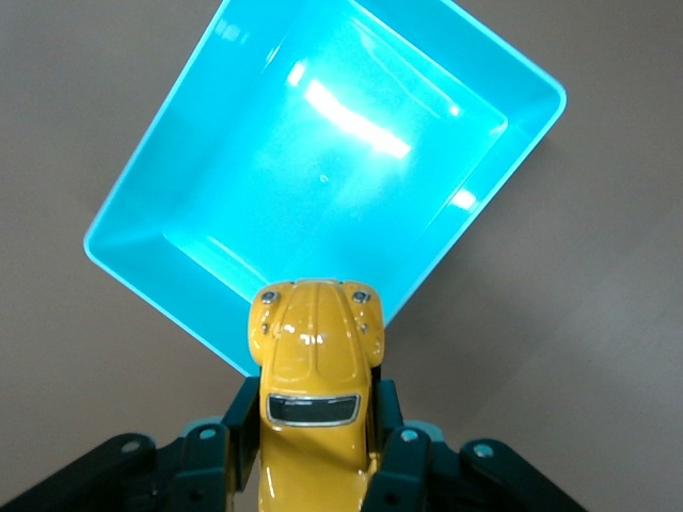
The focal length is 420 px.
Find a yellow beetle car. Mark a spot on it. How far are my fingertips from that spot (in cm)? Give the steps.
Where the fingertips would meet: at (318, 416), depth ~ 16.4 cm
Yellow beetle car: at (316, 331), depth ~ 14.1 cm
Forward = object depth - fingertip depth = 14.1 - 16.4 = -2.3 cm
Right of the fingertips ~ 0.1 cm
Down from the fingertips ~ -3.8 cm
Total distance = sqrt(forward**2 + right**2 + down**2) = sqrt((-2.3)**2 + 0.1**2 + (-3.8)**2) = 4.4 cm
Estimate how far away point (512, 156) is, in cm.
31.8
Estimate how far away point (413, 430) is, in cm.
11.8
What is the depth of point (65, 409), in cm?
49.3
